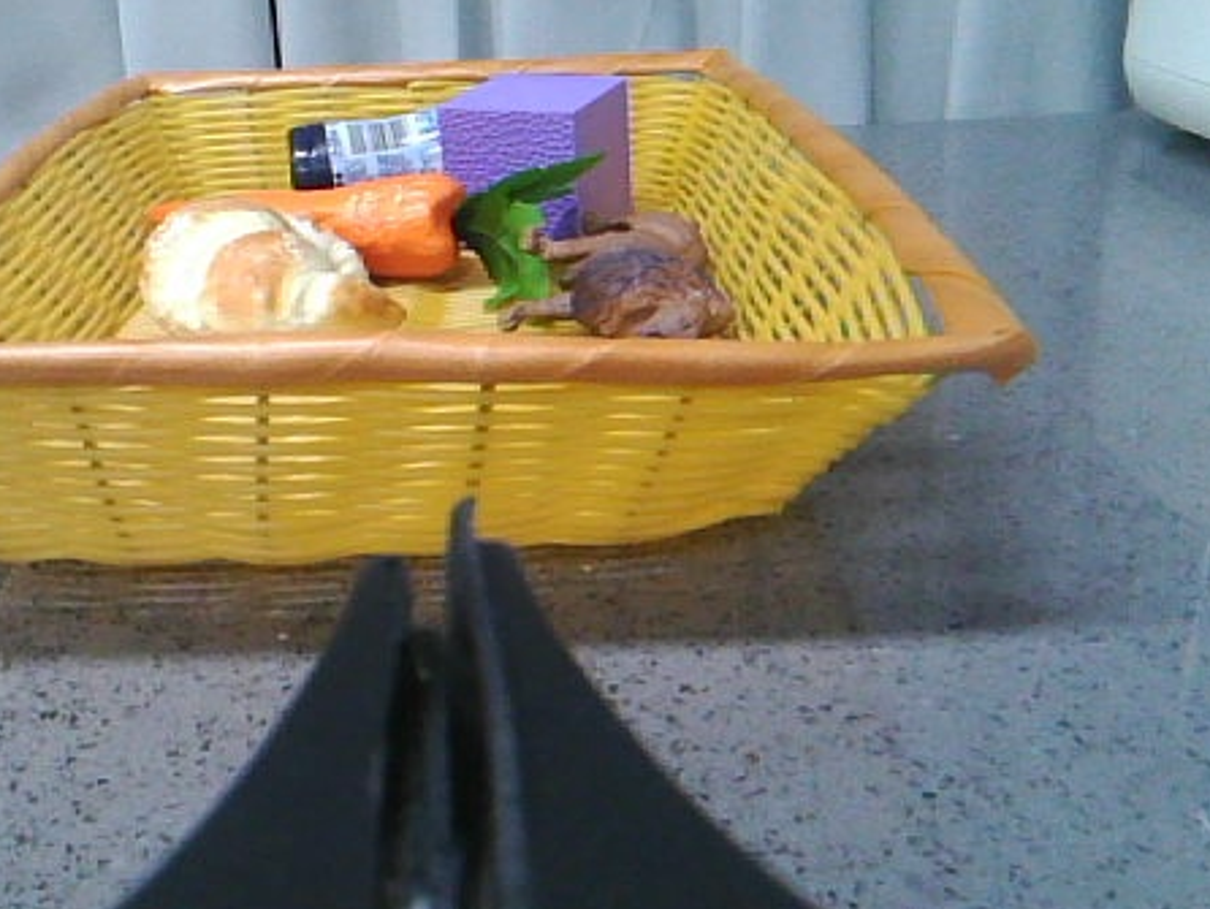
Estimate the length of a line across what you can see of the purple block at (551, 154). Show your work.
Physical size ≈ 7.7 cm
Edges: (443, 154), (628, 154)
Apparent size = 628 - 443 = 185 px
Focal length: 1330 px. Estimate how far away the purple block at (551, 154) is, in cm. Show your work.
Distance = focal length × physical size / apparent size = 1330 × 7.7 / 185 = 55.4 cm
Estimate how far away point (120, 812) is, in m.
0.260
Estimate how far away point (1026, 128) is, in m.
0.739
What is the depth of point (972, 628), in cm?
29.9
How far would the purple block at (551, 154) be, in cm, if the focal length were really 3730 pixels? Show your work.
Distance = focal length × physical size / apparent size = 3730 × 7.7 / 185 = 155.2 cm
